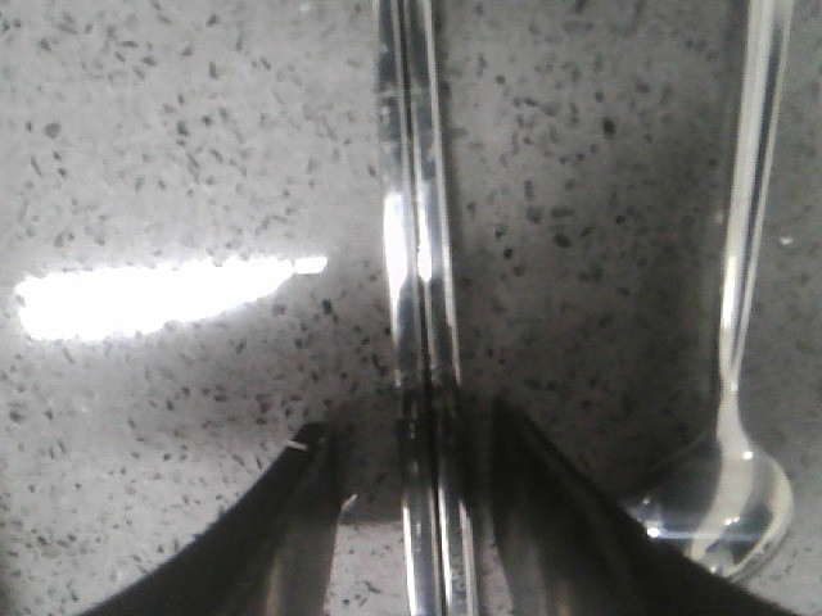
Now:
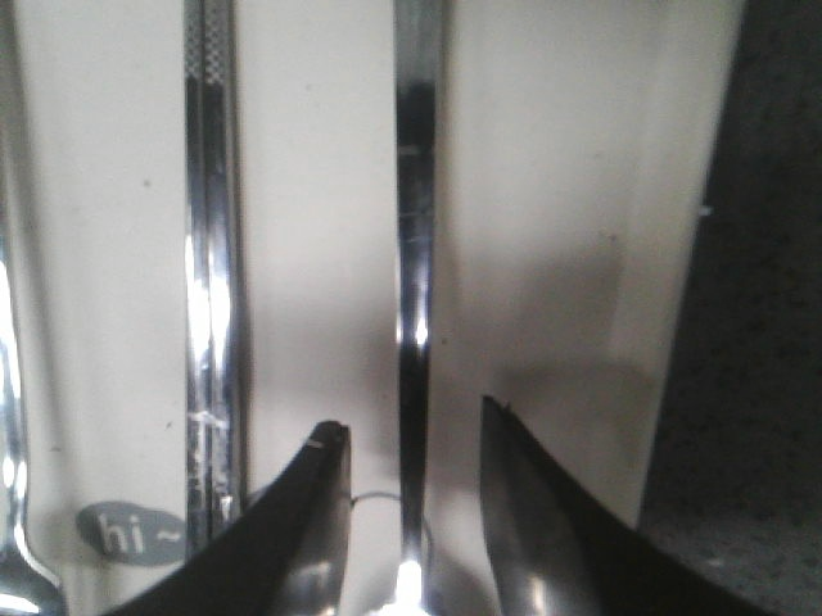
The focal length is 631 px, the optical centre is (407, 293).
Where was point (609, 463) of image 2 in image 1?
out of view
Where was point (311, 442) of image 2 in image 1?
on the gripper
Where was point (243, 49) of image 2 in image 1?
out of view
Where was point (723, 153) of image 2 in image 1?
out of view
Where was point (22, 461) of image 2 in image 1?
out of view
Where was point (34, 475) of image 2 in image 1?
out of view
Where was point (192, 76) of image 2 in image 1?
out of view
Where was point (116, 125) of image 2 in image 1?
out of view
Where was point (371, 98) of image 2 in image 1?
out of view
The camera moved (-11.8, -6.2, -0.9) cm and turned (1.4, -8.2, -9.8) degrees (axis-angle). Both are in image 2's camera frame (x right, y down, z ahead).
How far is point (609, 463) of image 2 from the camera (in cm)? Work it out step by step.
Match in image 1: out of view, so can't triangulate
Depth by eye ≈ 13.2 cm
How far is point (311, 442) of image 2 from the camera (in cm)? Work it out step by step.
Match in image 1: it moves with the camera, so can't triangulate
Depth by eye ≈ 10.3 cm
